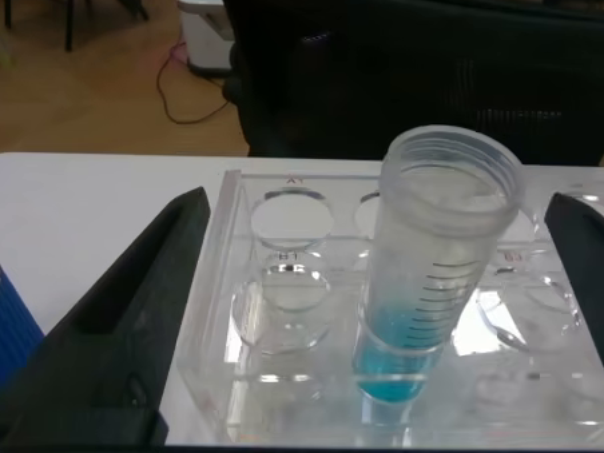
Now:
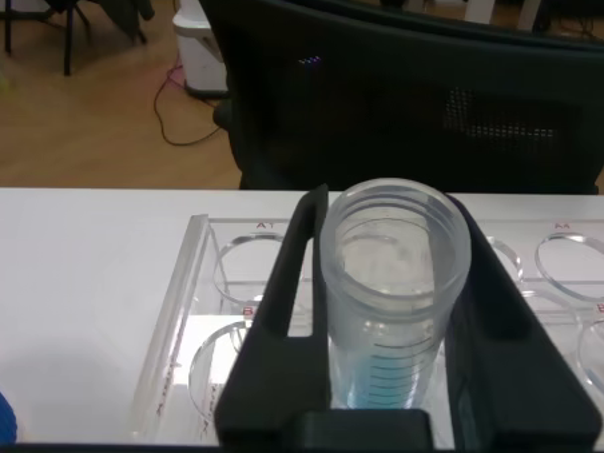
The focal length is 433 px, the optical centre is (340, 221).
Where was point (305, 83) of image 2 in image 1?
[318, 56]
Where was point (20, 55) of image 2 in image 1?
[20, 30]
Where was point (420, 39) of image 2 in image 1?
[437, 9]
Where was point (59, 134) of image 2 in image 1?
[62, 110]
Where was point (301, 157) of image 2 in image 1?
[311, 131]
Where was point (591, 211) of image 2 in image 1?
[601, 178]
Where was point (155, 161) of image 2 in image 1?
[159, 138]
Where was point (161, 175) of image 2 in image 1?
[165, 153]
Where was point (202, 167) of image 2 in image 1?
[206, 145]
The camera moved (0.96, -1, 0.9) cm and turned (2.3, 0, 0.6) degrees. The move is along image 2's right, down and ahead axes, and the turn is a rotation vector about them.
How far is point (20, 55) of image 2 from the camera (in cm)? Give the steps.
Same point in image 1: (20, 30)
Lens distortion: small
Without the rotation = (20, 30) rotated by (-2.3, 0, -0.6) degrees = (23, 54)
Shift in x = 23 - 20 = 3 px, too small to triangulate
Depth by eye: about 197.6 cm
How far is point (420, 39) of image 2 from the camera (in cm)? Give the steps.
Same point in image 1: (437, 9)
Lens distortion: small
Without the rotation = (437, 9) rotated by (-2.3, 0, -0.6) degrees = (433, 29)
Shift in x = 433 - 420 = 13 px
Pixels from centre = 433 - 340 = 93 px
Depth = (focal length * move right - pixels from centre * move ahead) / shift = (433 * 0.96 - 93 * 0.9) / 13 = (415.68 - 83.7) / 13 = 331.98 / 13 = 25.5 cm
